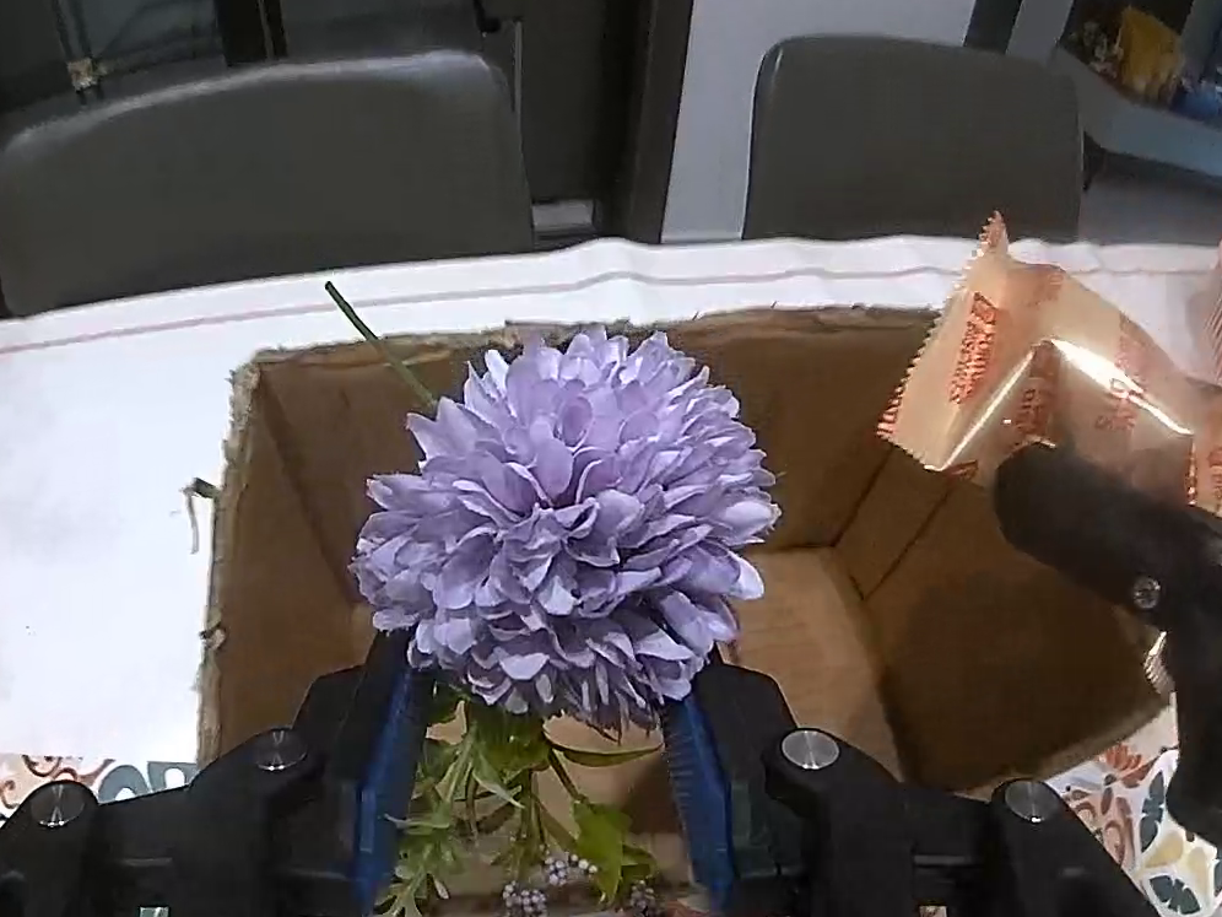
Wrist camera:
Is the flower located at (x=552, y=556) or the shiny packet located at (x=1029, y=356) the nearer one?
The flower
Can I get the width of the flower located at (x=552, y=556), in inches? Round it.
2 in
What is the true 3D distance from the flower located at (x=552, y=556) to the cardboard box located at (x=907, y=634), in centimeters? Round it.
25 cm
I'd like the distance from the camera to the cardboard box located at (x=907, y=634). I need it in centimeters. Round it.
27 cm
